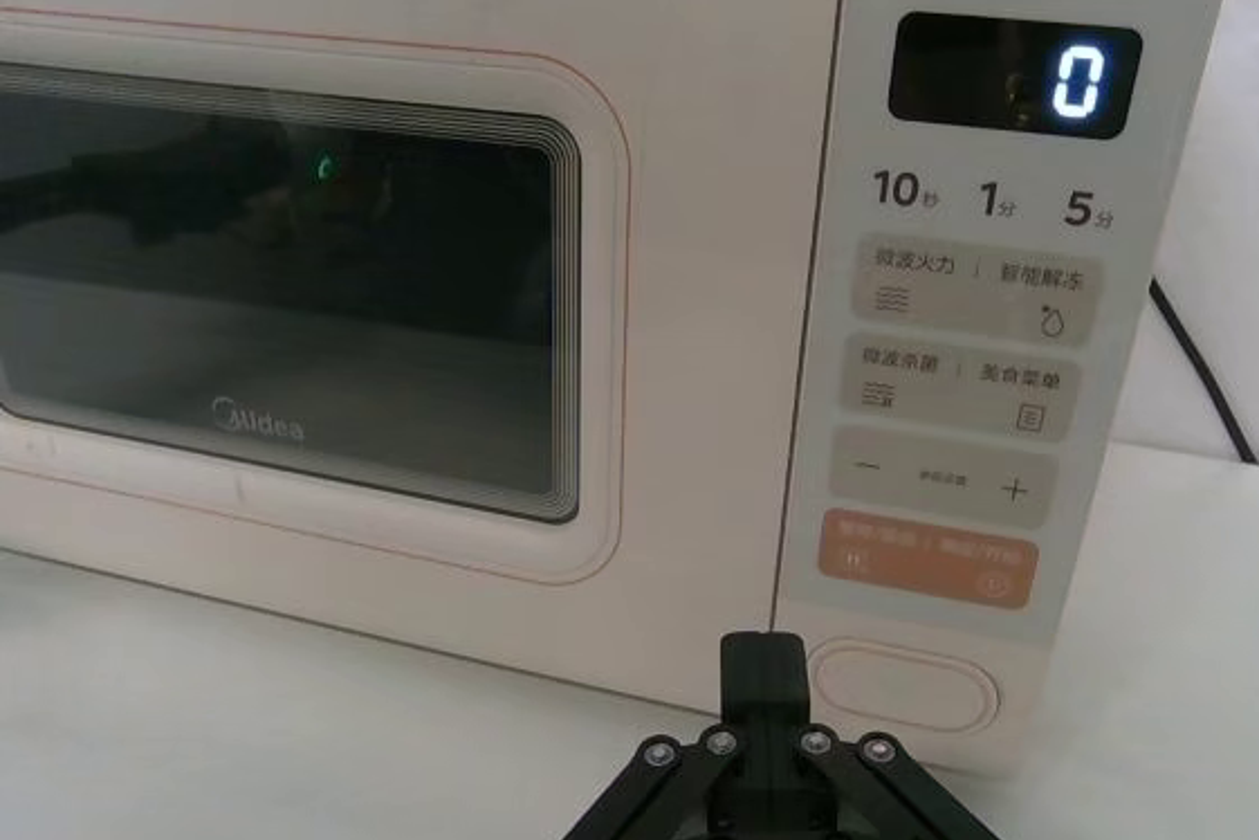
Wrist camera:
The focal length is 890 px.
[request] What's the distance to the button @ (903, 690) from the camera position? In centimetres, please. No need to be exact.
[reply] 27
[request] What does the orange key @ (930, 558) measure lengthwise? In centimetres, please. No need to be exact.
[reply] 6
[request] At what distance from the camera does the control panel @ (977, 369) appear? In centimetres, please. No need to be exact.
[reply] 23
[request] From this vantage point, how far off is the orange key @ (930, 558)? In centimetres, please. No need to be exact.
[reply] 25
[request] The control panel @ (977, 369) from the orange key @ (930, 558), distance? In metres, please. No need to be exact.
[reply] 0.06
